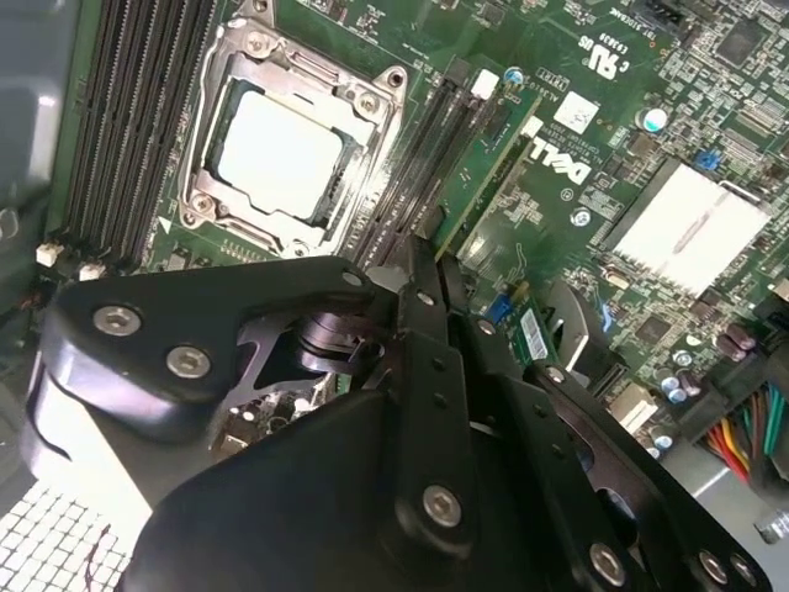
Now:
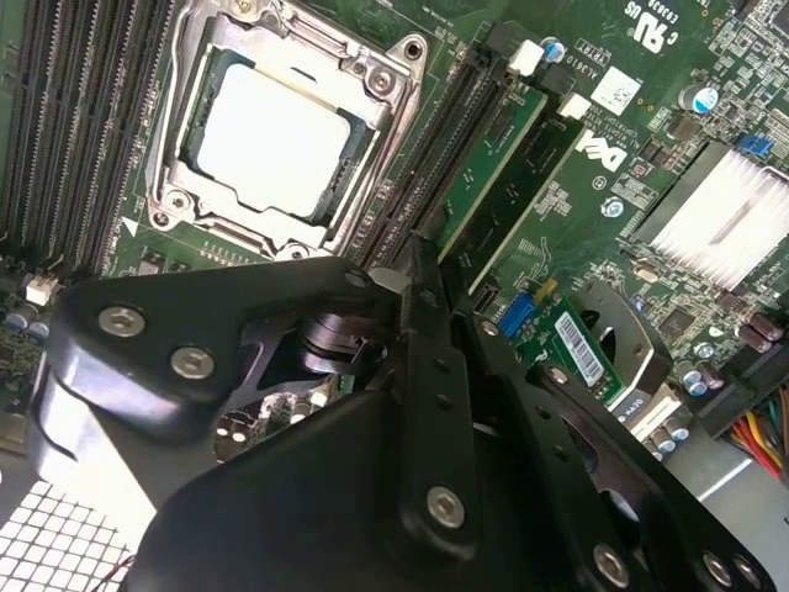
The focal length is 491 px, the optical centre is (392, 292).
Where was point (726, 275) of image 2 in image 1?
[691, 283]
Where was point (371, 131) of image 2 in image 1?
[361, 147]
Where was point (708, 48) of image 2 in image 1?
[658, 75]
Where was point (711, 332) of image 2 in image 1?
[689, 340]
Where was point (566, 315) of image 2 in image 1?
[530, 311]
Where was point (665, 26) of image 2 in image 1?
[616, 56]
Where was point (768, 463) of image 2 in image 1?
[739, 468]
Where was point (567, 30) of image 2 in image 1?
[529, 60]
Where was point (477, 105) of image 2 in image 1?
[451, 125]
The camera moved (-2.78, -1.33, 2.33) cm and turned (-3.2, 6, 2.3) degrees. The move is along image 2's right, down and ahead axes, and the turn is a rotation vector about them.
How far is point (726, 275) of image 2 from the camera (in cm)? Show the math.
In image 1: (691, 283)
Lens distortion: small
With the camera's turn undone = (691, 283) rotated by (3.2, -6, -2.3) degrees = (624, 246)
Disparity in x = 624 - 726 = -102 px
Pixels from centre = 624 - 392 = 232 px
Depth = (focal length * move right - pixels from centre * move ahead) / disparity = (491 * (-2.78) - 232 * 2.33) / (-102) = (-1364.98 - 540.56) / (-102) = -1905.54 / (-102) = 18.7 cm
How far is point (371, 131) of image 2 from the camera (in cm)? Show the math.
In image 1: (361, 147)
Lens distortion: small
With the camera's turn undone = (361, 147) rotated by (3.2, -6, -2.3) degrees = (301, 117)
Disparity in x = 301 - 371 = -70 px
Pixels from centre = 301 - 392 = -91 px
Depth = (focal length * move right - pixels from centre * move ahead) / disparity = (491 * (-2.78) - (-91) * 2.33) / (-70) = (-1364.98 - (-212.03)) / (-70) = -1152.95 / (-70) = 16.5 cm
